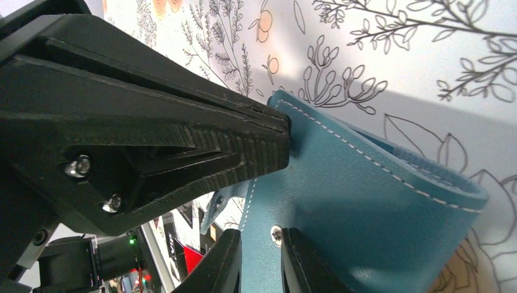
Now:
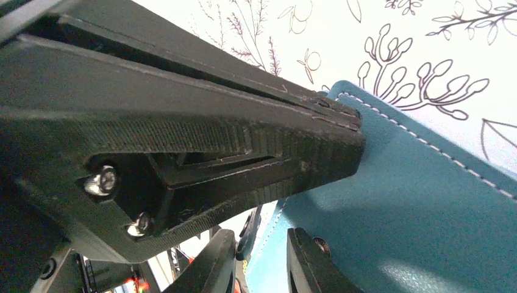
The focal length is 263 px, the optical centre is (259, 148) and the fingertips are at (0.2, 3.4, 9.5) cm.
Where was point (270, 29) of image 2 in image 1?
[243, 38]
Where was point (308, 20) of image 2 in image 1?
[269, 31]
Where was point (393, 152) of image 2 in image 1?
[317, 146]
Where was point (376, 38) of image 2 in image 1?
[315, 46]
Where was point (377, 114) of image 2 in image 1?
[305, 116]
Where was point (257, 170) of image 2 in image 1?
[210, 161]
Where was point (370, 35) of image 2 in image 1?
[311, 44]
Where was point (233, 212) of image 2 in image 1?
[190, 196]
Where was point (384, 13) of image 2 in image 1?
[319, 26]
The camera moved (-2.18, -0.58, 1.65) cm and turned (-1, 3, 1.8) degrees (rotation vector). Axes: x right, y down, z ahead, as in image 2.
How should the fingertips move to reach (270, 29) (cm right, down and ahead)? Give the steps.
Match in image 1: (243, 38)
Lens distortion: small
Corrected for the turn = (243, 38) rotated by (1, -3, -1.8) degrees = (225, 33)
Parallax in x = 225 - 270 = -45 px
Pixels from centre = 225 - 259 = -34 px
Depth = (focal length × move right - pixels from centre × move ahead) / parallax = (263 × (-2.18) - (-34) × 1.65) / (-45) = (-573.34 - (-56.1)) / (-45) = -517.24 / (-45) = 11.5 cm
Right of the camera = (x - centre x) × depth / focal length = (270 - 259) × 11.5 / 263 = 0.5 cm
Down from the camera = (y - centre y) × depth / focal length = (29 - 148) × 11.5 / 263 = -5.2 cm
Offset = (right, down, depth) - fingertips = (0.5, -5.2, 11.5) - (0.2, 3.4, 9.5) = (0.3, -8.6, 2.0) cm
If I closed now, would that point be between the fingertips? no
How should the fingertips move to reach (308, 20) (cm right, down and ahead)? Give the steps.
Match in image 1: (269, 31)
Lens distortion: small
Corrected for the turn = (269, 31) rotated by (1, -3, -1.8) degrees = (251, 25)
Parallax in x = 251 - 308 = -57 px
Pixels from centre = 251 - 259 = -8 px
Depth = (focal length × move right - pixels from centre × move ahead) / parallax = (263 × (-2.18) - (-8) × 1.65) / (-57) = (-573.34 - (-13.2)) / (-57) = -560.14 / (-57) = 9.8 cm
Right of the camera = (x - centre x) × depth / focal length = (308 - 259) × 9.8 / 263 = 1.8 cm
Down from the camera = (y - centre y) × depth / focal length = (20 - 148) × 9.8 / 263 = -4.8 cm
Offset = (right, down, depth) - fingertips = (1.8, -4.8, 9.8) - (0.2, 3.4, 9.5) = (1.6, -8.2, 0.3) cm
If I closed now, would that point be between the fingertips? no
